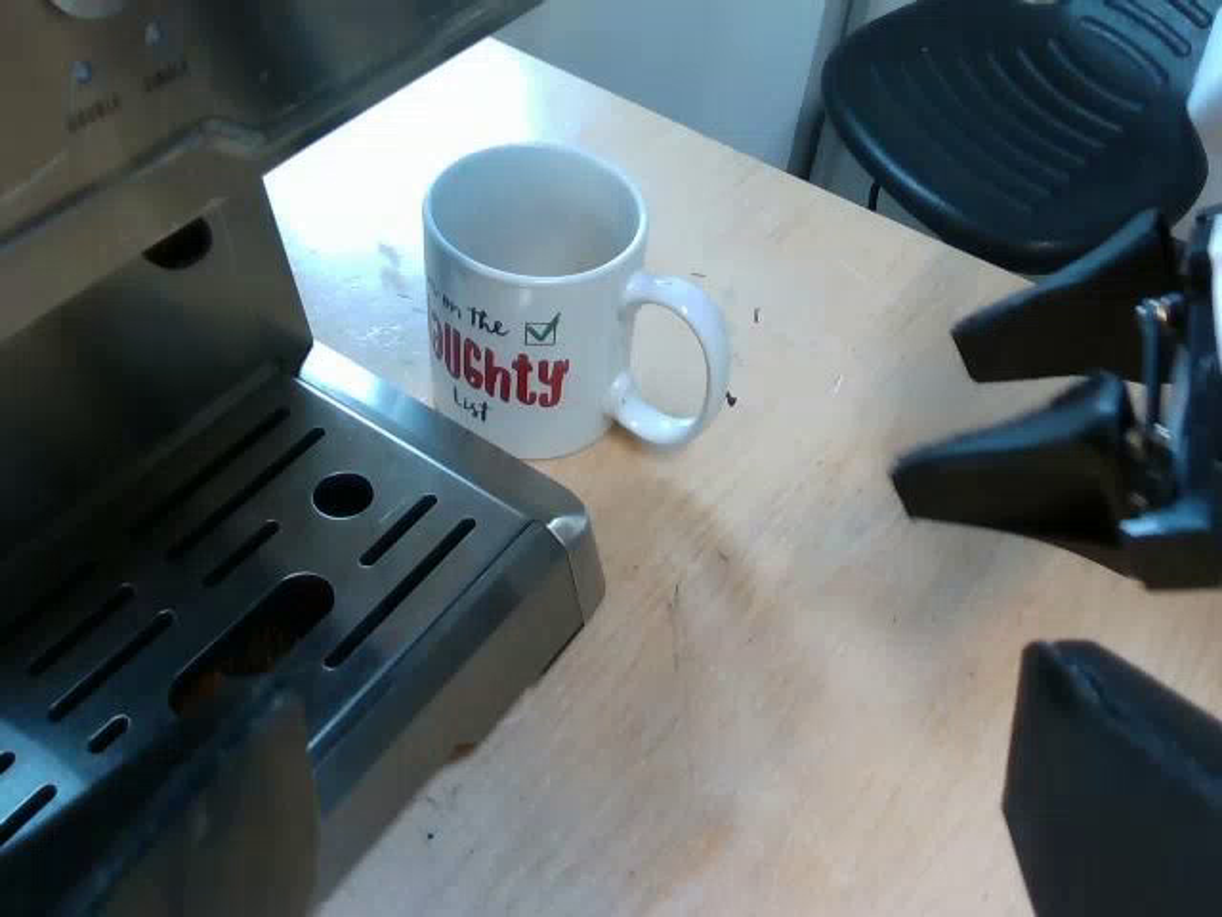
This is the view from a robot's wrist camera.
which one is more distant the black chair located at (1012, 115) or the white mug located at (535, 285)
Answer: the black chair
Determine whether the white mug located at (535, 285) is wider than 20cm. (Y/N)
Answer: N
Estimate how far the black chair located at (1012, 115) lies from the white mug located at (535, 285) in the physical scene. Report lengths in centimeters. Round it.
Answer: 79cm
